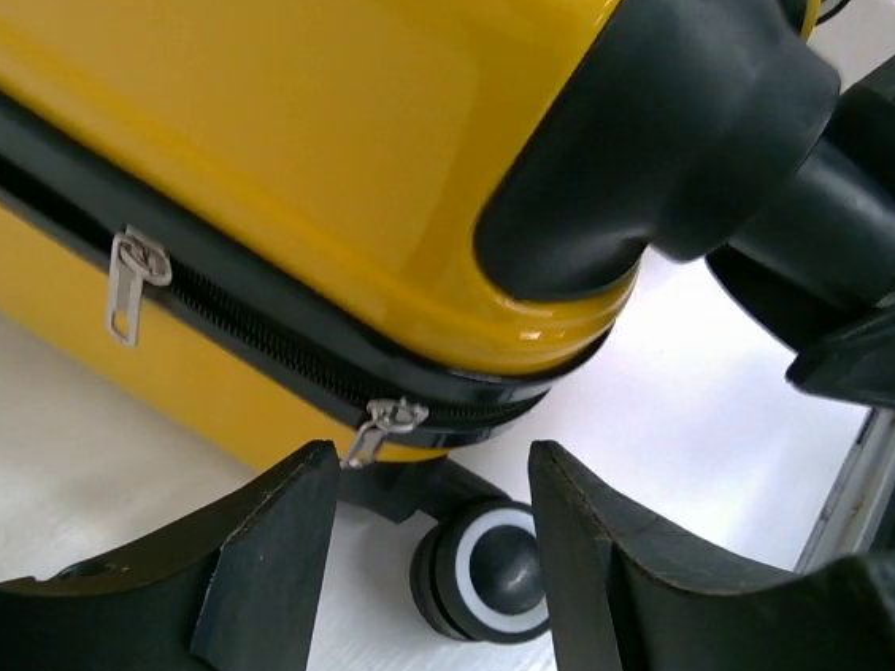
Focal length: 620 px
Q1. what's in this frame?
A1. A shiny yellow suitcase with black trim, a zipper and a wheel is close up on a pale surface, with black gripper fingers in the foreground.

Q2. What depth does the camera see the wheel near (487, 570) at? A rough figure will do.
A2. Roughly 24 cm.

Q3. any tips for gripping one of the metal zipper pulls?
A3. Pinch the flat metal tab between the fingertips and pull gently along the zipper track, not away from it.

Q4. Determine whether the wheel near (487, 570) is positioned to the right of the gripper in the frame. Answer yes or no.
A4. Yes.

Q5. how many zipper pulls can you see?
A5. There are two zipper pulls visible.

